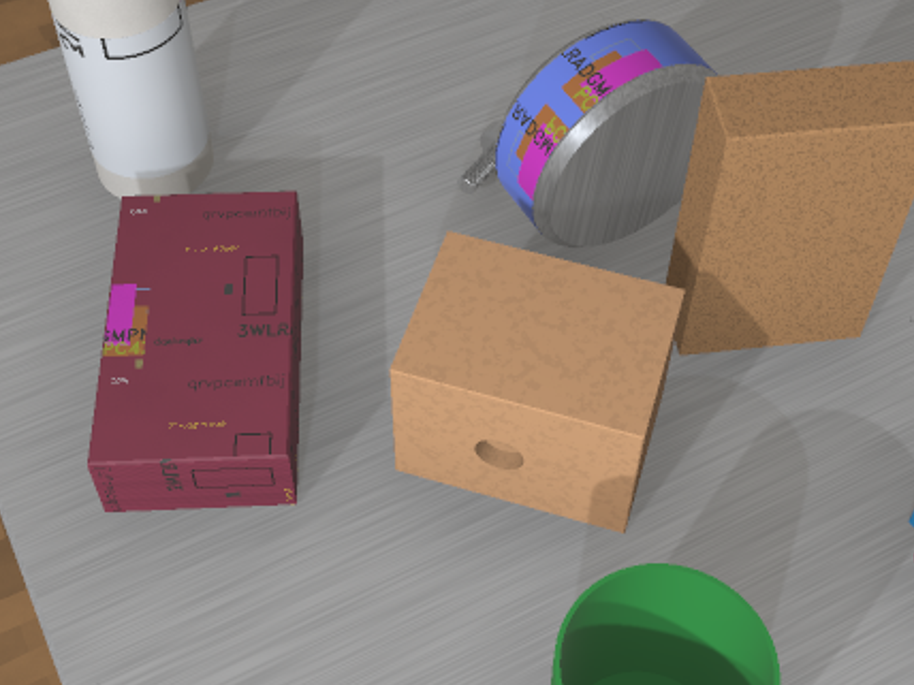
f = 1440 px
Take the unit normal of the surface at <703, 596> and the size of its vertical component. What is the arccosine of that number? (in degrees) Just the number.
89

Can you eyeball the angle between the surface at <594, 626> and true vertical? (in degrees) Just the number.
2

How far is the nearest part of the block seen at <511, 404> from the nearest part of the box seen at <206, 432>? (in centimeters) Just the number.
3.3

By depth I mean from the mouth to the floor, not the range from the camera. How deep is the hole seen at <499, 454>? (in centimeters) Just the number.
0.7

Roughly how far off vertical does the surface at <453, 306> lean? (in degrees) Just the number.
90

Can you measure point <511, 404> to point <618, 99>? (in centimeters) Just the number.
11.6

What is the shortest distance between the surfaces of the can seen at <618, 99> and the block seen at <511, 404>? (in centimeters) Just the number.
3.4

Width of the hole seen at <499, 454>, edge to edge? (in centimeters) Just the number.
1.6

